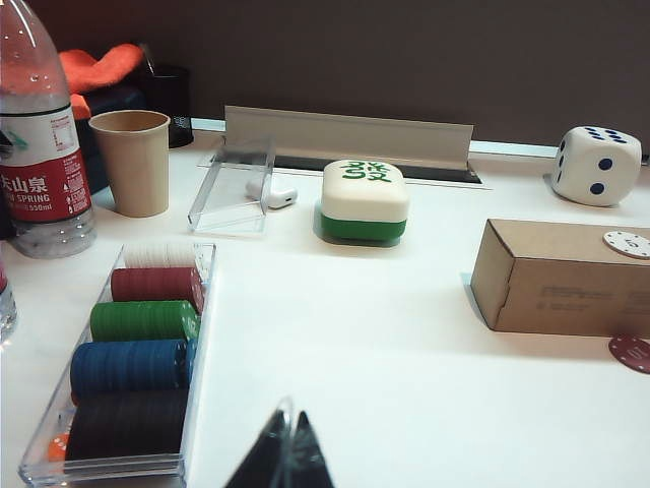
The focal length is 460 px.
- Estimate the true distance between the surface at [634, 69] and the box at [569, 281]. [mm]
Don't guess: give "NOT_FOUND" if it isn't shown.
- 508 mm
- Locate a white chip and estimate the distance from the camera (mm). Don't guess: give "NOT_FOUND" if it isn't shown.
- [626, 244], 354 mm
